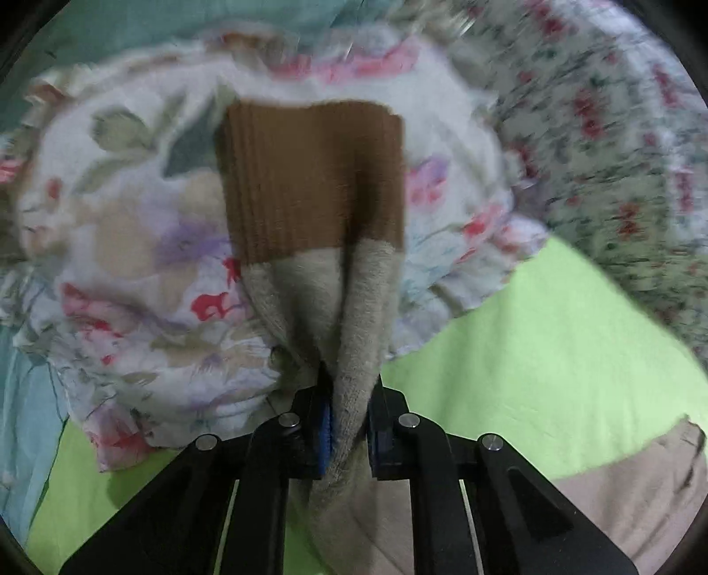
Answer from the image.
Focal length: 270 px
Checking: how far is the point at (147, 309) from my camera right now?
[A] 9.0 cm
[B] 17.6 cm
[A] 9.0 cm
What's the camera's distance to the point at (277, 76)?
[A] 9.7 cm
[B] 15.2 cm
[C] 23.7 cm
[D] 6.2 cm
[A] 9.7 cm
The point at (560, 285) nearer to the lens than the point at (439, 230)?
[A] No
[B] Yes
[A] No
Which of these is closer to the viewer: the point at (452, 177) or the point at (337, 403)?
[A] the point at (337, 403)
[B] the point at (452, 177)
[A] the point at (337, 403)
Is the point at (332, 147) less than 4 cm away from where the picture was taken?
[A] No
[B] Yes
[A] No
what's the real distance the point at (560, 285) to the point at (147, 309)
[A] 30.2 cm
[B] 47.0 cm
[A] 30.2 cm
